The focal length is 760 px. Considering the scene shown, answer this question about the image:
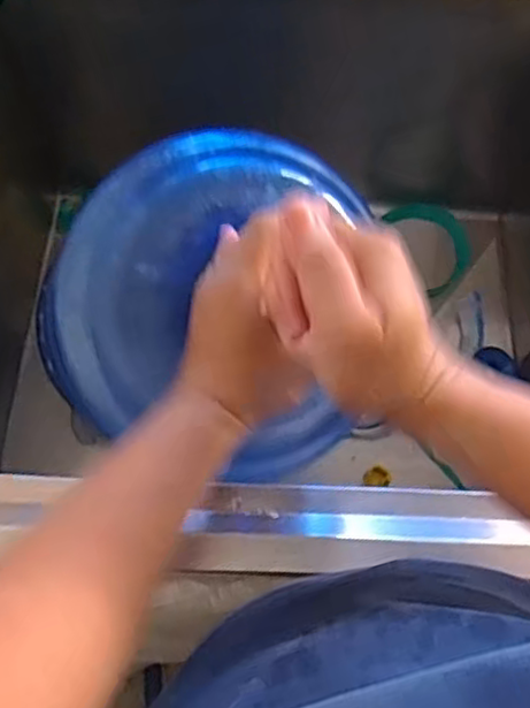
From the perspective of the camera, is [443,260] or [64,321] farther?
[443,260]

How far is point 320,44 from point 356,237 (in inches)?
26.63

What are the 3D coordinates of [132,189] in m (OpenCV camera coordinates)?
(-0.092, -0.114, 0.521)

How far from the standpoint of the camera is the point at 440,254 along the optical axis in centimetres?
101.2

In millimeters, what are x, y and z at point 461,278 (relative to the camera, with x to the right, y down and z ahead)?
(264, -102, 1001)

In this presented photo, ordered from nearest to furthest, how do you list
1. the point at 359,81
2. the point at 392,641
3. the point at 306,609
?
the point at 392,641, the point at 306,609, the point at 359,81

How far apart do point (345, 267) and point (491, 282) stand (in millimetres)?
718

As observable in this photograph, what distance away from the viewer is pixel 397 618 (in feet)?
1.050

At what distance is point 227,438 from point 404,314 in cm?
13.9

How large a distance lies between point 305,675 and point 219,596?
56.5 centimetres

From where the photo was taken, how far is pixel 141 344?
0.512 meters

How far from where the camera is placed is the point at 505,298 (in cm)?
96.9

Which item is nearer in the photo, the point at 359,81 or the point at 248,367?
the point at 248,367

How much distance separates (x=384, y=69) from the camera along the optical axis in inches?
37.41

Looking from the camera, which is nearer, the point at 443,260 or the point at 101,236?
the point at 101,236

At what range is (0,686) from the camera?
292 mm

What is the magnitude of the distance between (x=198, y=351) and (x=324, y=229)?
13.9 cm

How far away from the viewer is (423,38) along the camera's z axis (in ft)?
3.021

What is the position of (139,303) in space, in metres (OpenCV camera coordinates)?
(-0.083, -0.035, 0.510)

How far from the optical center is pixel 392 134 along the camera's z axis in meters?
1.002

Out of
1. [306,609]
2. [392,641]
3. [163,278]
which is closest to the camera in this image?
[392,641]

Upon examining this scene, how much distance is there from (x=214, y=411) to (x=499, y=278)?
26.67 inches

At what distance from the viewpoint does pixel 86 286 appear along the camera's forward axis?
1.689ft
